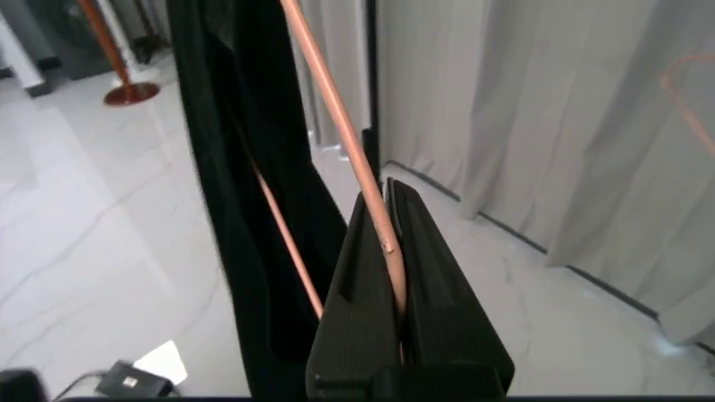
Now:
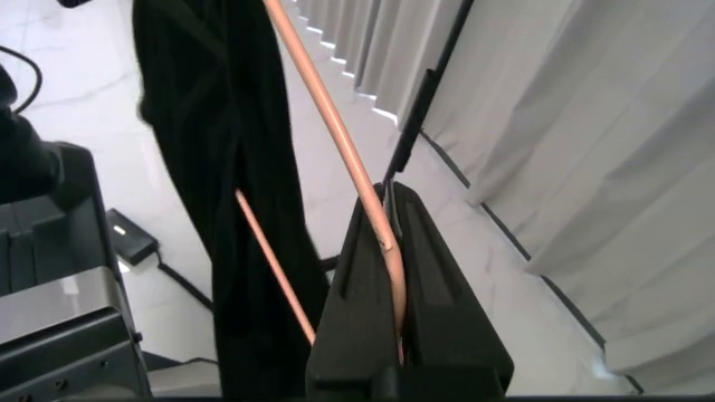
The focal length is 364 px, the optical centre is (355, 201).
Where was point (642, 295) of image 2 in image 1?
[673, 254]
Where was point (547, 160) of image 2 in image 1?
[524, 152]
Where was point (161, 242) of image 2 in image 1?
[174, 379]
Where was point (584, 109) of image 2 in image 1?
[538, 95]
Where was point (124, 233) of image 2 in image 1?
[135, 384]
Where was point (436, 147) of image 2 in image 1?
[415, 173]
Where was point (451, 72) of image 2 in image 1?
[401, 99]
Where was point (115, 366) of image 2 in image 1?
out of view
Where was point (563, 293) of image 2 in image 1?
[594, 276]
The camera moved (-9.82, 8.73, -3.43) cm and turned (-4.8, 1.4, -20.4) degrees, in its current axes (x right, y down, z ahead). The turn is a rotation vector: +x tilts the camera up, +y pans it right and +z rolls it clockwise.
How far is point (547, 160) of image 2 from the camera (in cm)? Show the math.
Same point in image 1: (524, 152)
Lens distortion: small
With the camera's turn undone = (524, 152) rotated by (4.8, -1.4, 20.4) degrees = (526, 183)
Shift in y = 183 - 160 = 23 px
Pixels from centre = 183 - 201 = -18 px
Depth = (focal length × move down - pixels from centre × move ahead) / shift = (364 × 8.73 - (-18) × (-3.43)) / 23 = (3177.72 - 61.74) / 23 = 3115.98 / 23 = 135.5 cm
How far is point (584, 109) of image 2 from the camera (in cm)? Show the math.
Same point in image 1: (538, 95)
Lens distortion: small
With the camera's turn undone = (538, 95) rotated by (4.8, -1.4, 20.4) degrees = (562, 134)
Shift in y = 134 - 109 = 25 px
Pixels from centre = 134 - 201 = -67 px
Depth = (focal length × move down - pixels from centre × move ahead) / shift = (364 × 8.73 - (-67) × (-3.43)) / 25 = (3177.72 - 229.81) / 25 = 2947.91 / 25 = 117.9 cm
